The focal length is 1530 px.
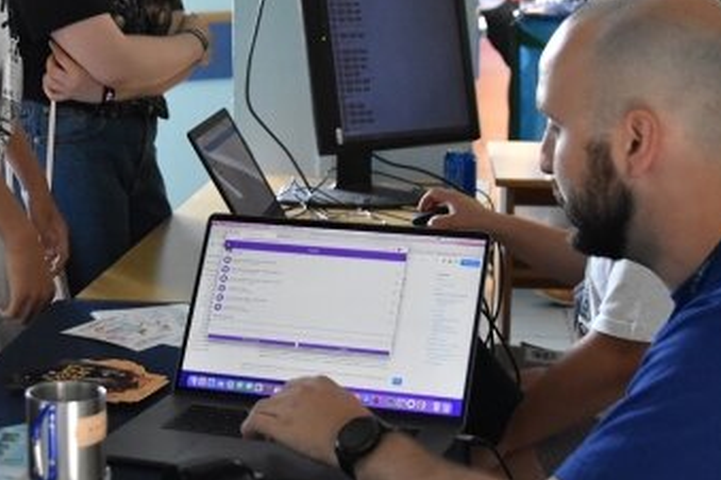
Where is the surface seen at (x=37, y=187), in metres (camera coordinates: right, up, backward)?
(-0.50, 0.08, -2.33)

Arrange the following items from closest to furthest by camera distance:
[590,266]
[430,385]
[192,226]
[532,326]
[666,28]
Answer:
1. [666,28]
2. [430,385]
3. [590,266]
4. [192,226]
5. [532,326]

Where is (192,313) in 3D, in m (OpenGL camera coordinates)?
(-0.19, -0.08, -1.75)

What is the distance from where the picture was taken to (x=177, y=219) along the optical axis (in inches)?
110

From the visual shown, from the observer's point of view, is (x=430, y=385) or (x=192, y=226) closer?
(x=430, y=385)

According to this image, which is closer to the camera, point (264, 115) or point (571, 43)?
point (571, 43)

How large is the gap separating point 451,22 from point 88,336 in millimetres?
1209

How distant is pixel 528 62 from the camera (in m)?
6.26

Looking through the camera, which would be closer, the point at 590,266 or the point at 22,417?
the point at 22,417

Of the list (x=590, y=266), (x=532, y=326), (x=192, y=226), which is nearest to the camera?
(x=590, y=266)

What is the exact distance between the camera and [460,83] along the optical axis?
2941 millimetres

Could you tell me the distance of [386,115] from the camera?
8.97 feet

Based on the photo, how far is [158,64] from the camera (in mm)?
2507

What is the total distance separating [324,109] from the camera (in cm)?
258

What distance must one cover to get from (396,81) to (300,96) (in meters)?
0.48

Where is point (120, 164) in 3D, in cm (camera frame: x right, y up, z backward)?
(-41, 13, -260)

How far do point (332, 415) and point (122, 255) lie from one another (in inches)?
45.6

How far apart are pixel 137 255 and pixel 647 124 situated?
4.14ft

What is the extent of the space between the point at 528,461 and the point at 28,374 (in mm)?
712

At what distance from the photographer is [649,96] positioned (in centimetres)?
140

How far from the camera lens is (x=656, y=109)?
1396 millimetres

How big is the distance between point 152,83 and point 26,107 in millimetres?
226

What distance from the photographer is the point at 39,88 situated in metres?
2.52
